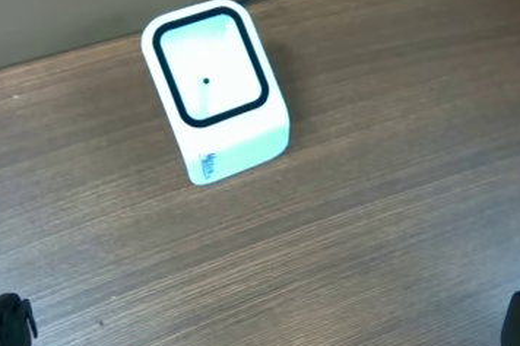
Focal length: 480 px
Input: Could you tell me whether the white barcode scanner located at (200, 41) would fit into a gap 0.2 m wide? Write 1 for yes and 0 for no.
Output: 1
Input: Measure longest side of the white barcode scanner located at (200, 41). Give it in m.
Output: 0.139 m.
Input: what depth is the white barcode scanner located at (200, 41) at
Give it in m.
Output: 0.366 m.
